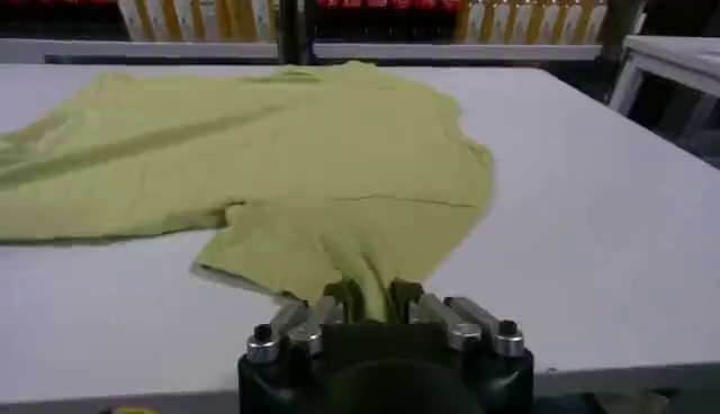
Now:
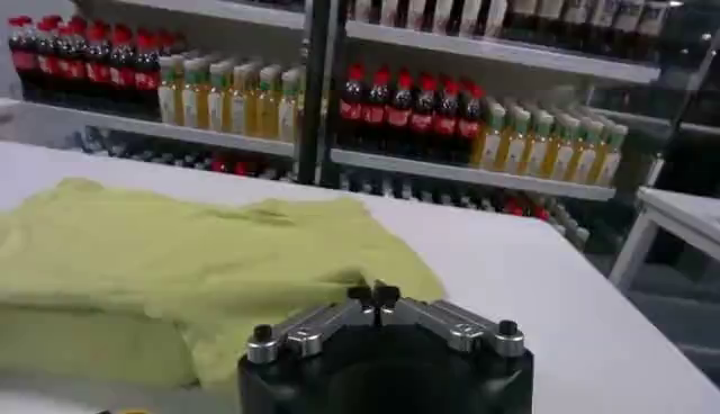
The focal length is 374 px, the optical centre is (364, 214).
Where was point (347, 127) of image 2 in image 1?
[326, 17]
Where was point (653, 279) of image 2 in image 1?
hidden
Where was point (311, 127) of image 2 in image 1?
[287, 24]
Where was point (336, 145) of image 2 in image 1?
[318, 39]
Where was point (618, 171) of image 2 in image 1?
[604, 25]
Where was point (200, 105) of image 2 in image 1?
[167, 14]
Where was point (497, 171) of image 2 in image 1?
[483, 43]
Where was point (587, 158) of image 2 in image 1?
[574, 14]
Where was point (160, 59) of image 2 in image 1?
out of view
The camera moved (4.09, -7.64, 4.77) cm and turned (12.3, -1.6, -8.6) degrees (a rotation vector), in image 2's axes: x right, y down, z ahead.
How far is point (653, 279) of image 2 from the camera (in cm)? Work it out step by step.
Same point in image 1: hidden, so can't triangulate
Depth by eye: about 214.5 cm
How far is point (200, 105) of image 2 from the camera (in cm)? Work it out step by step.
Same point in image 1: (167, 14)
Lens distortion: small
With the camera's turn undone = (167, 14) rotated by (-12.3, 1.6, 8.6) degrees = (220, 87)
Shift in x = 220 - 200 = 20 px
Pixels from centre = 220 - 364 = -144 px
Depth = (focal length * move right - pixels from centre * move ahead) / shift = (374 * 4.09 - (-144) * 4.77) / 20 = (1529.66 - (-686.88)) / 20 = 2216.54 / 20 = 110.8 cm
